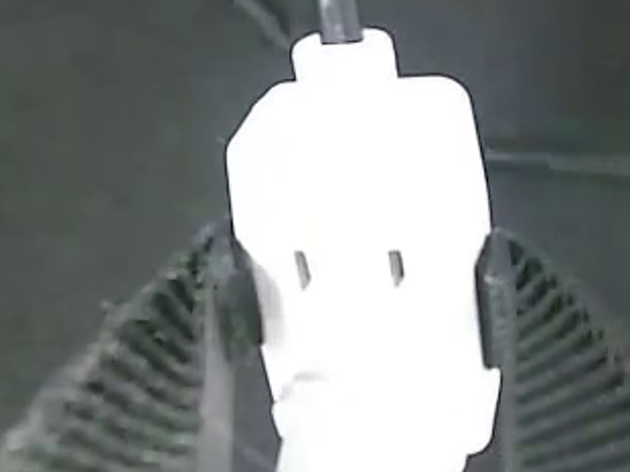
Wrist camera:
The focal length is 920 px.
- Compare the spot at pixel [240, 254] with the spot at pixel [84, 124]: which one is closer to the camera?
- The spot at pixel [240, 254] is nearer.
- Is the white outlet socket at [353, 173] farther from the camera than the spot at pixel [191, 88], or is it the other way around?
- I'd go with the spot at pixel [191, 88].
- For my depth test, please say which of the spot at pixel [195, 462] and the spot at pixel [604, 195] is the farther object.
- The spot at pixel [604, 195] is further away.
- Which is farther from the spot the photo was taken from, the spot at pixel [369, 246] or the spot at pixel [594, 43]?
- The spot at pixel [594, 43] lies farther out.
